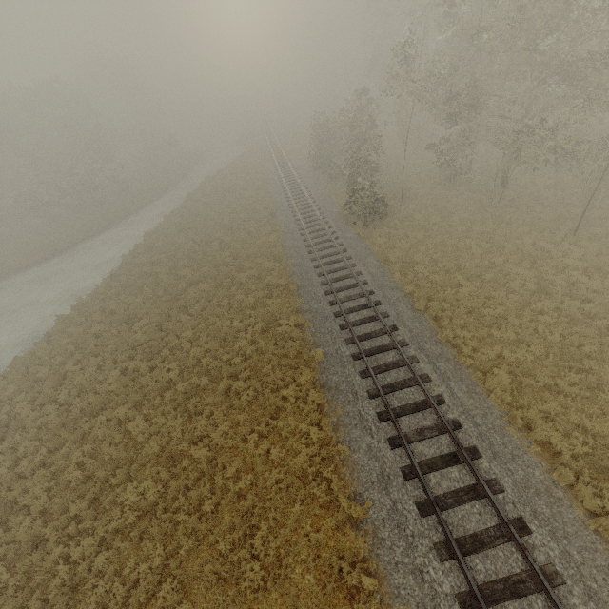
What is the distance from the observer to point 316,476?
10.6m

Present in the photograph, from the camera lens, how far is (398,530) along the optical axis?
8.55m

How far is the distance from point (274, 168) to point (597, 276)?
34.7m

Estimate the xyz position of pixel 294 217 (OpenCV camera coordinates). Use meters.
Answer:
(-0.86, -7.52, 26.30)

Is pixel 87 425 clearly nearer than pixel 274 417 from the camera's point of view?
No

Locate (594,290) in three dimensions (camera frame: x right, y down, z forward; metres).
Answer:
(13.58, -0.65, 14.27)

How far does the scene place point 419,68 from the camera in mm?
19984

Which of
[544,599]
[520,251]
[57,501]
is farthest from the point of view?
[520,251]

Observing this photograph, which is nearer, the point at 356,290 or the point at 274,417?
the point at 274,417

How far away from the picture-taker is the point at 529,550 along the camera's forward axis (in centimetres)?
761

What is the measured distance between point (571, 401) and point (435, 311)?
5973 millimetres

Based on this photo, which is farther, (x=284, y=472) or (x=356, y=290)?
(x=356, y=290)

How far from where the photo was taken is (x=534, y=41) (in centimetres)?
1611

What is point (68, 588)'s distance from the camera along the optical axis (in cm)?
915

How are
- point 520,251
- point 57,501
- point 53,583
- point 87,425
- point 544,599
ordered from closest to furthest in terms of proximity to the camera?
point 544,599, point 53,583, point 57,501, point 87,425, point 520,251

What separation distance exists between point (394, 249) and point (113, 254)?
27.2m

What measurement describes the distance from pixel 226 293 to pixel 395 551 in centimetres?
1578

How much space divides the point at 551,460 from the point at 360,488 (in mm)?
5924

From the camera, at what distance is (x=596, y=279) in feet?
48.0

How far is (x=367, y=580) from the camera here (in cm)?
781
